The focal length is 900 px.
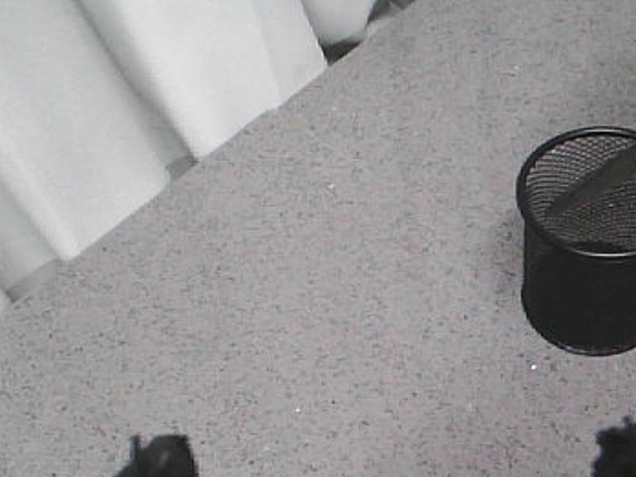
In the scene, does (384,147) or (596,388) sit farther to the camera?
(384,147)

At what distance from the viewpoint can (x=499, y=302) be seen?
527mm

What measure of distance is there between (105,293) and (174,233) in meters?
0.059

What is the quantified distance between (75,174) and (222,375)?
0.157 meters

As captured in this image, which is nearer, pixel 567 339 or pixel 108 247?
pixel 567 339

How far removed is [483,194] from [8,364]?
0.311m

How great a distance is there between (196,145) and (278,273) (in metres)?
0.129

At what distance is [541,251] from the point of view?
1.475ft

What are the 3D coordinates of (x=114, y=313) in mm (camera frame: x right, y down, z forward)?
(-125, 46, 570)

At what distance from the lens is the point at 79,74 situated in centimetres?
54.5

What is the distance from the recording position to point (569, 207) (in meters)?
0.455

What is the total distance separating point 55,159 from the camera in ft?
1.825

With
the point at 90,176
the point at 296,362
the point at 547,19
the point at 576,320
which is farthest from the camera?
the point at 547,19

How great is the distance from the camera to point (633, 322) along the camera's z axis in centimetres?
47.2

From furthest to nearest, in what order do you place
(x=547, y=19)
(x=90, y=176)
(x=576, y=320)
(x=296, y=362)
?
1. (x=547, y=19)
2. (x=90, y=176)
3. (x=296, y=362)
4. (x=576, y=320)

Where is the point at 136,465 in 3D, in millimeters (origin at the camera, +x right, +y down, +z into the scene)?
(-20, 25, 102)

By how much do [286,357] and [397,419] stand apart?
7.9 centimetres

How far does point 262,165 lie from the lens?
24.81 inches

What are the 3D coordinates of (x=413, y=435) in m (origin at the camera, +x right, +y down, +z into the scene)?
(0.052, 0.107, 0.483)

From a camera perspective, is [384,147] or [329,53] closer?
[384,147]

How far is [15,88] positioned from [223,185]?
157mm

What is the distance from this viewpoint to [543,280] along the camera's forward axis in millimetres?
468

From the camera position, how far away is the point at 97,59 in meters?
0.561
